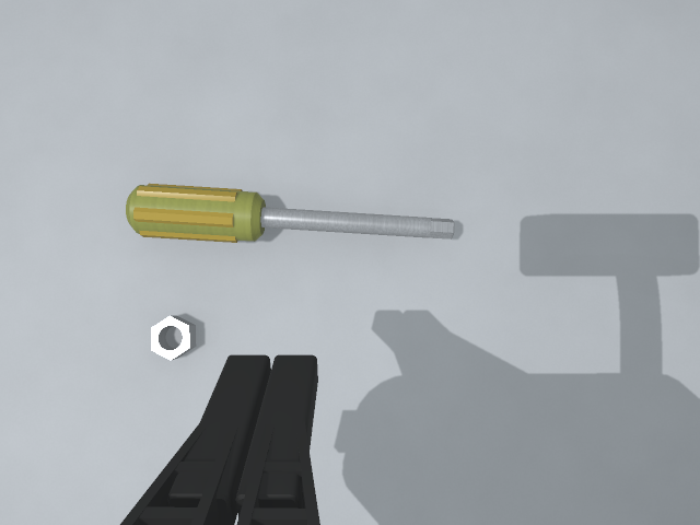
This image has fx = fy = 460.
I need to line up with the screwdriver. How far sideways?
Left by 2.2 cm

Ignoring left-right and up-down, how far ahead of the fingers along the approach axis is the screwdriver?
Approximately 8.1 cm

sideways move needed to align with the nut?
Left by 6.2 cm

